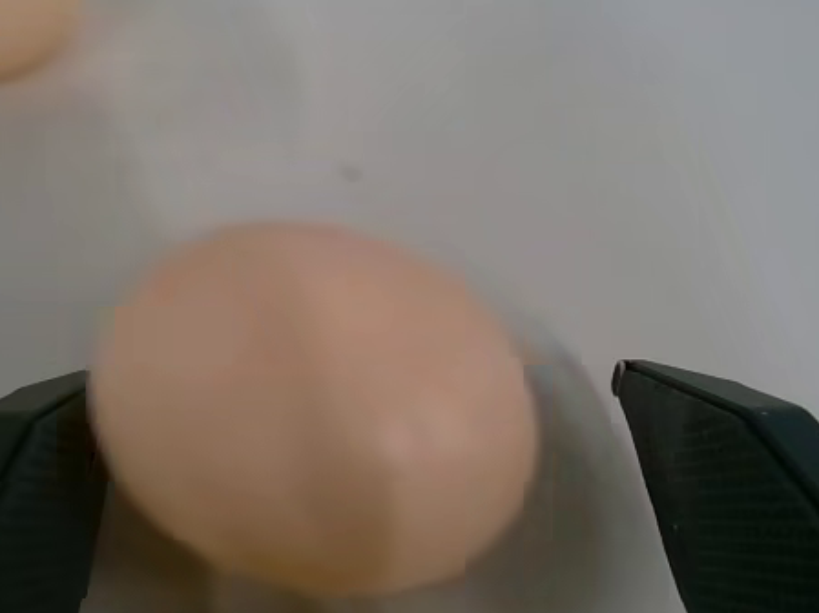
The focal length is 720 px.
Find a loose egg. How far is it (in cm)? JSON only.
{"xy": [314, 407], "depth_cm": 7.4}
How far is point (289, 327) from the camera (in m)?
0.075
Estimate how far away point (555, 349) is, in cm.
11.2
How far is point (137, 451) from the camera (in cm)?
7.9
